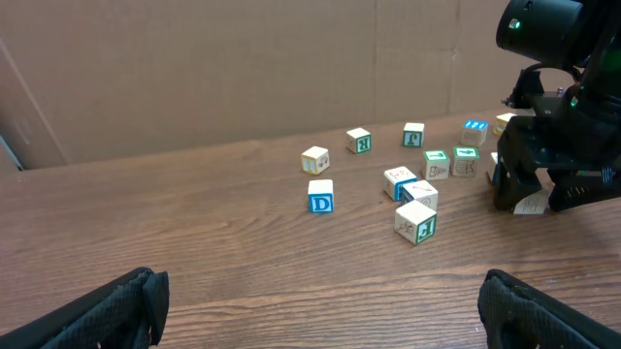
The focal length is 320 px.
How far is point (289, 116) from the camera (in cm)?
62.3
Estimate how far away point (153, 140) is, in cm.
64.2
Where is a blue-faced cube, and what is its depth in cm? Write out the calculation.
Location: (400, 175)
Endpoints: (387, 192), (406, 168)
Size in pixels = √((406 - 387)² + (192 - 168)²) = 31 px
Physical size ≈ 3.8 cm
Distance from the camera = focal length · physical size / size in pixels = 320 · 3.8 / 31 = 39.2 cm
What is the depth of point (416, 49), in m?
0.565
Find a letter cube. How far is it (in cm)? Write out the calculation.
Location: (414, 216)
Endpoints: (397, 208), (433, 234)
Size in pixels = √((433 - 397)² + (234 - 208)²) = 44 px
Physical size ≈ 4.7 cm
Distance from the camera = focal length · physical size / size in pixels = 320 · 4.7 / 44 = 34.2 cm
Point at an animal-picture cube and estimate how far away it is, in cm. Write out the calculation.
Location: (315, 156)
Endpoints: (315, 146), (315, 174)
Size in pixels = 174 - 146 = 28 px
Physical size ≈ 4.1 cm
Distance from the camera = focal length · physical size / size in pixels = 320 · 4.1 / 28 = 46.9 cm
